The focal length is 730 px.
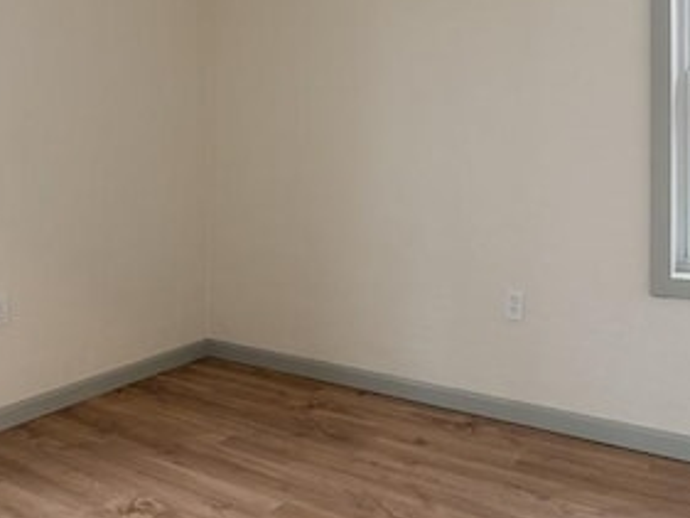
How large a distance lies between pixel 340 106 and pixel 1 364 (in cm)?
188

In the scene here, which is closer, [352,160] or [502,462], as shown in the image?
[502,462]

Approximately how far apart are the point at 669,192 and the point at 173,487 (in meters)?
2.09

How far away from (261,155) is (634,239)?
1861 millimetres

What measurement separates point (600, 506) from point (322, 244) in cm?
169

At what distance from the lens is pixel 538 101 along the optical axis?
9.80 ft

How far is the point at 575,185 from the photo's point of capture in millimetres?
2969

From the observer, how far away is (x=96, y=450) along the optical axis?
2916 mm

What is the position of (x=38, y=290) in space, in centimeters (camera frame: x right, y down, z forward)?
(-134, 13, 316)

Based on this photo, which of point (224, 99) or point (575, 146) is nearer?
point (575, 146)

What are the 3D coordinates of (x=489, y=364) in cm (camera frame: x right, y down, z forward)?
(62, 44, 327)

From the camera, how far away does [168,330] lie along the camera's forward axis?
3866mm

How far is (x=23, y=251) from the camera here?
3.06 m

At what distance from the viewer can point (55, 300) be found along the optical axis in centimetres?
324

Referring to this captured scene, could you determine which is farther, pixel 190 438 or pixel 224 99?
pixel 224 99

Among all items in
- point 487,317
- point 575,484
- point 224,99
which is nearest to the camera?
point 575,484

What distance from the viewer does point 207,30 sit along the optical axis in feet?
12.6

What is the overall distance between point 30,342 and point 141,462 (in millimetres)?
787

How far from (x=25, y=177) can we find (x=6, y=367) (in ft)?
2.59

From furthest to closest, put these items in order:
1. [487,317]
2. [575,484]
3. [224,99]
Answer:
[224,99], [487,317], [575,484]

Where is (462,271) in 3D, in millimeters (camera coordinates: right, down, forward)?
(513, 39, 3277)

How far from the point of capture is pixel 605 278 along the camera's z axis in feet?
9.71

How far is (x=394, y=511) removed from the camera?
2495 mm
